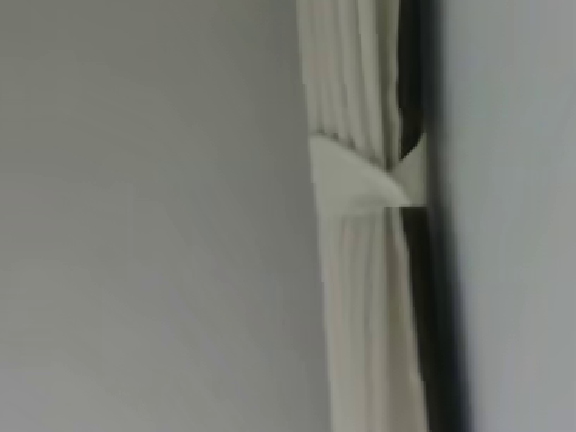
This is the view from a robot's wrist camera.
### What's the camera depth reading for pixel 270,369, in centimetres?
approximately 152 cm

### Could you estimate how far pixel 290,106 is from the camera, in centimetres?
approximately 145 cm

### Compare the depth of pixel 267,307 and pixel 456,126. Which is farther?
pixel 267,307

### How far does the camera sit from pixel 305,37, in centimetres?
approximately 129 cm

